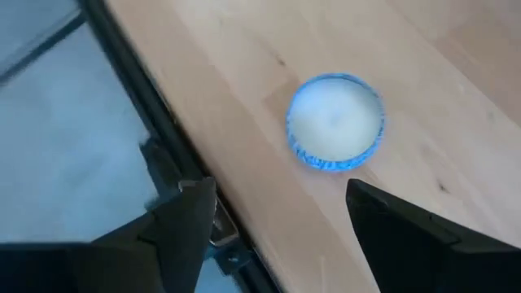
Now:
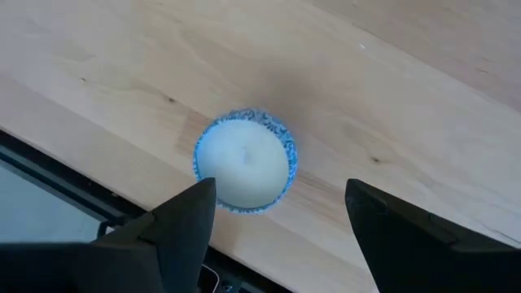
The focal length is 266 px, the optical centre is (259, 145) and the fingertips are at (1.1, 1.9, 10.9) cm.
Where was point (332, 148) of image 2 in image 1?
[405, 161]
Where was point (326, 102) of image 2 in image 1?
[413, 119]
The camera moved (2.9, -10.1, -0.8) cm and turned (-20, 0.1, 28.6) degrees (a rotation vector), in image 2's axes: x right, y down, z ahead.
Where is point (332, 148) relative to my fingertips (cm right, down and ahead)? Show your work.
Same point in image 1: (405, 161)
Lens distortion: small
With the camera's turn undone = (405, 161) rotated by (20, -0.1, -28.6) degrees = (382, -11)
Shift in y = -11 − 148 = -159 px
Pixels from centre = -11 − 145 = -156 px
Depth = (focal length × move down − pixels from centre × move ahead) ÷ shift = (266 × (-10.1) − (-156) × (-0.8)) ÷ (-159) = (-2686.6 − 124.8) ÷ (-159) = -2811.4 ÷ (-159) = 17.7 cm
Right of the camera = (x − centre x) × depth ÷ focal length = (332 − 259) × 17.7 ÷ 266 = 4.9 cm
Down from the camera = (y − centre y) × depth ÷ focal length = (148 − 145) × 17.7 ÷ 266 = 0.2 cm
Offset = (right, down, depth) − fingertips = (4.9, 0.2, 17.7) − (1.1, 1.9, 10.9) = (3.8, -1.7, 6.8) cm
Between the fingers? no
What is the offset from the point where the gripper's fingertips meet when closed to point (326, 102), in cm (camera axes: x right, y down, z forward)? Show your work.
Same point in image 1: (413, 119)
Lens distortion: small
With the camera's turn undone = (413, 119) rotated by (20, -0.1, -28.6) degrees = (376, -65)
Shift in y = -65 − 102 = -167 px
Pixels from centre = -65 − 145 = -210 px
Depth = (focal length × move down − pixels from centre × move ahead) ÷ shift = (266 × (-10.1) − (-210) × (-0.8)) ÷ (-167) = (-2686.6 − 168) ÷ (-167) = -2854.6 ÷ (-167) = 17.1 cm
Right of the camera = (x − centre x) × depth ÷ focal length = (326 − 259) × 17.1 ÷ 266 = 4.3 cm
Down from the camera = (y − centre y) × depth ÷ focal length = (102 − 145) × 17.1 ÷ 266 = -2.8 cm
Offset = (right, down, depth) − fingertips = (4.3, -2.8, 17.1) − (1.1, 1.9, 10.9) = (3.2, -4.7, 6.2) cm
Between the fingers? no
